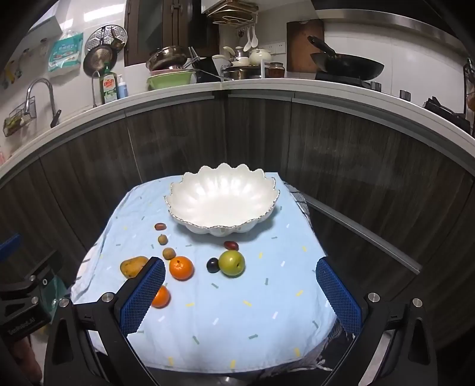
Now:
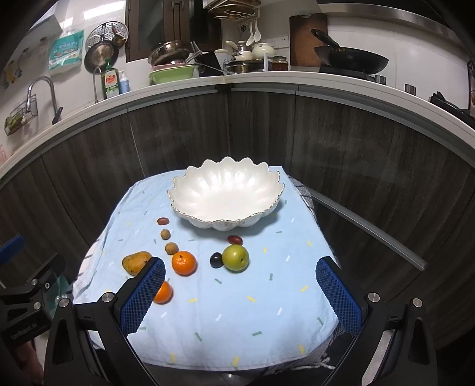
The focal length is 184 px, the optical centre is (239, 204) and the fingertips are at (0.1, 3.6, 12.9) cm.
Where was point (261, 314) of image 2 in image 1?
[257, 318]
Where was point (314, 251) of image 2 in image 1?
[309, 256]
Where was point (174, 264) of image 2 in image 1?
[171, 269]
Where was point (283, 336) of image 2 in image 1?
[279, 340]
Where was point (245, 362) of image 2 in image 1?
[242, 365]
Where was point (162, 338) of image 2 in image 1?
[159, 342]
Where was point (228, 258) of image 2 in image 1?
[225, 263]
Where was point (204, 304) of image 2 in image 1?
[201, 308]
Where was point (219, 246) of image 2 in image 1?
[216, 251]
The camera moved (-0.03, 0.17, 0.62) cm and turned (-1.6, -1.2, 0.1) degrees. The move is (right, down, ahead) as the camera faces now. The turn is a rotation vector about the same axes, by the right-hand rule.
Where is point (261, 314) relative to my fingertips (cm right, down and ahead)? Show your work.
Same point in image 1: (257, 318)
Lens distortion: too large to triangulate
Depth: about 25.1 cm
Right of the camera: about 3.4 cm
Down from the camera: about 17.3 cm
From the fingertips = (right, down, depth) - fingertips = (3.4, 17.3, 25.1) - (0.1, 3.6, 12.9) = (3.3, 13.7, 12.2) cm
Between the fingers? no
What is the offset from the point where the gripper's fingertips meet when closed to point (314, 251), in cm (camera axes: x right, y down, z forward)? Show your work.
Same point in image 1: (309, 256)
Lens distortion: small
Corrected for the turn = (309, 256) rotated by (1.6, 1.2, -0.1) degrees = (313, 251)
Shift in x = 313 - 314 = -1 px, too small to triangulate
Depth: about 34.0 cm
Right of the camera: about 15.0 cm
Down from the camera: about 9.5 cm
From the fingertips = (right, down, depth) - fingertips = (15.0, 9.5, 34.0) - (0.1, 3.6, 12.9) = (14.9, 5.9, 21.1) cm
Between the fingers? no
